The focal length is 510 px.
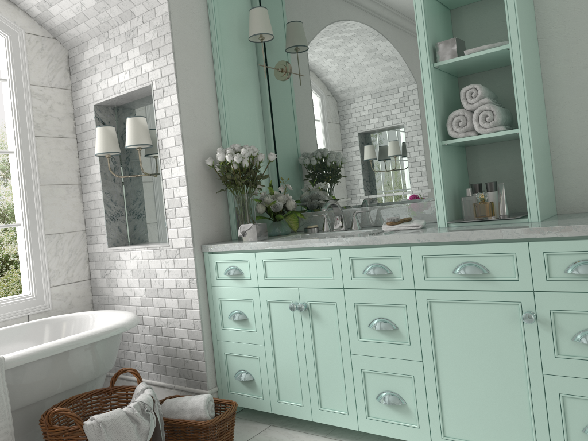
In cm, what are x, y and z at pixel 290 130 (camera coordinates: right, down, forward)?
(-3, -51, 376)

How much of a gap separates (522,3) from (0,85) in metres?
8.57

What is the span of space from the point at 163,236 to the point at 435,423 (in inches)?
87.7

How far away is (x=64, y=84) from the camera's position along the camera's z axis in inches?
156

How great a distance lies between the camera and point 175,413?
2.77m

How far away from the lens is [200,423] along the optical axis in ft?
8.76

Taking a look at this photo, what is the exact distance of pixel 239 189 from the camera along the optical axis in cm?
360

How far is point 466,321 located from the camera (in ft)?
7.68

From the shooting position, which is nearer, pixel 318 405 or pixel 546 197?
pixel 546 197

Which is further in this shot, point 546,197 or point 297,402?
point 297,402

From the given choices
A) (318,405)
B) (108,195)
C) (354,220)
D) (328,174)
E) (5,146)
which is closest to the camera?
(318,405)

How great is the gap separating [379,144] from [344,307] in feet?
3.81

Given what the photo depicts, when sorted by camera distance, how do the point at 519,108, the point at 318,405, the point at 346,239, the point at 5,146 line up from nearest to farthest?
1. the point at 519,108
2. the point at 346,239
3. the point at 318,405
4. the point at 5,146

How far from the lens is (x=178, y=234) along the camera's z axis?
3.36 metres

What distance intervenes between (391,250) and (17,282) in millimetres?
7872

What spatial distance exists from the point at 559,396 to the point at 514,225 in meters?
0.74

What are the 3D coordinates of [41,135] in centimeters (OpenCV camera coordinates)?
(-188, -47, 378)

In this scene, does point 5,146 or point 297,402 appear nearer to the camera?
point 297,402

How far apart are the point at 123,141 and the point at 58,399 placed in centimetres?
196

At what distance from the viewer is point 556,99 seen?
8.91ft

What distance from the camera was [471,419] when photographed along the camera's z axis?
7.71 feet

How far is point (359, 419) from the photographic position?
270 centimetres

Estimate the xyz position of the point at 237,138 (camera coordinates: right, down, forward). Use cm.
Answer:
(-40, -44, 363)
